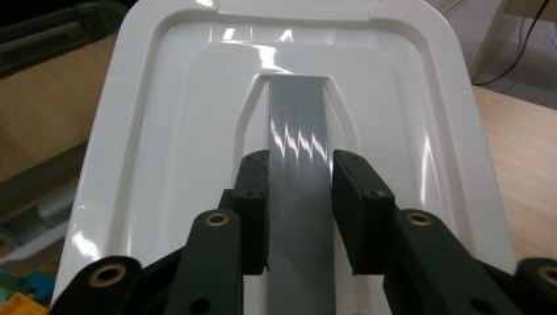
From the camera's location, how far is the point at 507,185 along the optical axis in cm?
23.9

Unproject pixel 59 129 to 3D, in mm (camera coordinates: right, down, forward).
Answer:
(-240, -31, 312)

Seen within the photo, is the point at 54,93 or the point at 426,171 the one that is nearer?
the point at 426,171

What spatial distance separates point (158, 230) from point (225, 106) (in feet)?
0.18

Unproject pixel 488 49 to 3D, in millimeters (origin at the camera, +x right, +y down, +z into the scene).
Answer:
(974, -501, 1311)

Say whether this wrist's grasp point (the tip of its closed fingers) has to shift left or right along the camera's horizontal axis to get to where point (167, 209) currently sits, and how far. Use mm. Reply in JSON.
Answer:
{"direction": "left", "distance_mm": 48}

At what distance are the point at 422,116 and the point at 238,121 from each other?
0.277 feet

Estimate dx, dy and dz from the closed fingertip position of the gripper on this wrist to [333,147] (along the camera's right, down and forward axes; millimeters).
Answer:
(14, -10, 3)

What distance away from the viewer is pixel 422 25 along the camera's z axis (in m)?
0.15

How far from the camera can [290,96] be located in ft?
0.38

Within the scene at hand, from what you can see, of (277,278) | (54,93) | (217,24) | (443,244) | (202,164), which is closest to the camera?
(443,244)

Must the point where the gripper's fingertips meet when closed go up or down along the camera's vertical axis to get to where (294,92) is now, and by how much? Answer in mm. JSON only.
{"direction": "up", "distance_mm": 33}

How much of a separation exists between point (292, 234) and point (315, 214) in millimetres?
10

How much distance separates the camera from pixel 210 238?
0.06 metres

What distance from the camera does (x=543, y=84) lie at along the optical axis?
51.09 inches

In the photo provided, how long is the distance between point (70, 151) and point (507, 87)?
1.68 metres

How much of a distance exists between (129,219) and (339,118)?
9.1cm

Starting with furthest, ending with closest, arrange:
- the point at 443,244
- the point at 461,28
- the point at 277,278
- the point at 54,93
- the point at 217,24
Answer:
1. the point at 461,28
2. the point at 54,93
3. the point at 217,24
4. the point at 277,278
5. the point at 443,244

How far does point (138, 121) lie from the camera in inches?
4.51

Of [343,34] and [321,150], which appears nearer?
[321,150]

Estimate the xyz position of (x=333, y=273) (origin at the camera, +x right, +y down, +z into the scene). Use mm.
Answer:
(17, 35, 86)

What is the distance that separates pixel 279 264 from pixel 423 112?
0.10 m

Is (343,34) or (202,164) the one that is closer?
(202,164)

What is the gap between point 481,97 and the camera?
32.0 cm

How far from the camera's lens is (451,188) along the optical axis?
10.8 cm

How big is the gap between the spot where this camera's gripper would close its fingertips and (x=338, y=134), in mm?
24

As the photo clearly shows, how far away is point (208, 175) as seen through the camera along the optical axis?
0.11m
